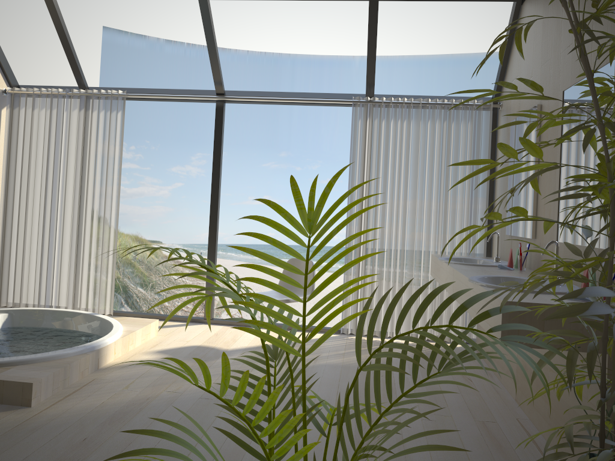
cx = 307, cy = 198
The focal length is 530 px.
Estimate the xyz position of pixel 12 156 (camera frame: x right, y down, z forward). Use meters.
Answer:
(-2.79, -0.39, 5.04)

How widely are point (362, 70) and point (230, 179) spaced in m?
4.84

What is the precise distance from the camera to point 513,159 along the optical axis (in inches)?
156

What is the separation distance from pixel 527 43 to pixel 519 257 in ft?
5.20

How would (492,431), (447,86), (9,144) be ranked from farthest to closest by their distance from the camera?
1. (447,86)
2. (9,144)
3. (492,431)

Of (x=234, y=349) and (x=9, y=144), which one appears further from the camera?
(x=9, y=144)

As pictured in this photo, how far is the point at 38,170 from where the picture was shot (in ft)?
16.4

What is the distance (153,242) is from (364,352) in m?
11.2

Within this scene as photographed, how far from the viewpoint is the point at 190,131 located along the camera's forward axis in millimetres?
14746

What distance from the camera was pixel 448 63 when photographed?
14491 mm

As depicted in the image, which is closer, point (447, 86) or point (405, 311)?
point (405, 311)

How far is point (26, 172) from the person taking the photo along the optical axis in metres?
5.02

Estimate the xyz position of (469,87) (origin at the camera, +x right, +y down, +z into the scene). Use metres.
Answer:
(4.35, -2.98, 14.30)

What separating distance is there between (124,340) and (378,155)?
8.27ft

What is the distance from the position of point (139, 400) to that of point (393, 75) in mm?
13235

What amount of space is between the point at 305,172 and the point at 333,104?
34.0 ft

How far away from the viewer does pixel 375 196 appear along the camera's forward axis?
4661 mm

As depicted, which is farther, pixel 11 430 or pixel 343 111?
pixel 343 111

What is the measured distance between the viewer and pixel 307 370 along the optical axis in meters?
3.60

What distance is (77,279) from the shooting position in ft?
16.1

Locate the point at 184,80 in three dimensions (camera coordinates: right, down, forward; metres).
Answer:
(-3.41, -3.27, 14.68)

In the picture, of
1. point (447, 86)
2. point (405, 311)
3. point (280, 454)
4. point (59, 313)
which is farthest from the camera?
point (447, 86)

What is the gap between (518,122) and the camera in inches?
49.1
